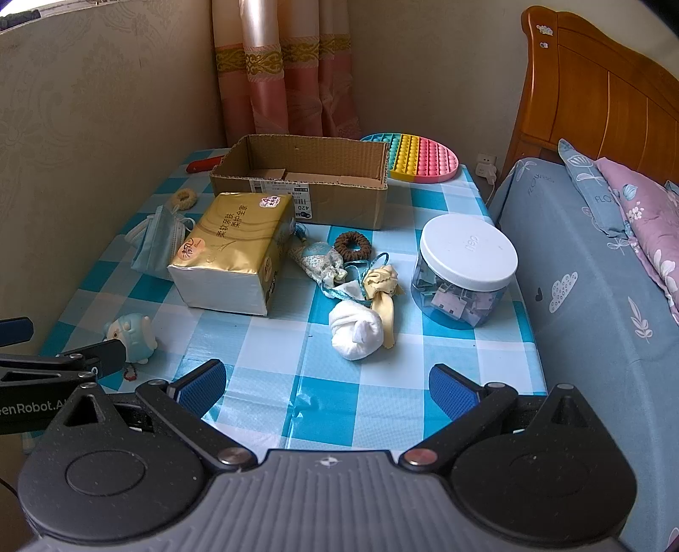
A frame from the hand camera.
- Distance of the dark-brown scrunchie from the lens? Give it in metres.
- about 0.376 m
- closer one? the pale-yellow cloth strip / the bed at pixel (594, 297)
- the pale-yellow cloth strip
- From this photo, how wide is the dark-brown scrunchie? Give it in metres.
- about 0.043 m
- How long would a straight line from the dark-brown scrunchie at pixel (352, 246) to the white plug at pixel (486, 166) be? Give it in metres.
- about 1.108 m
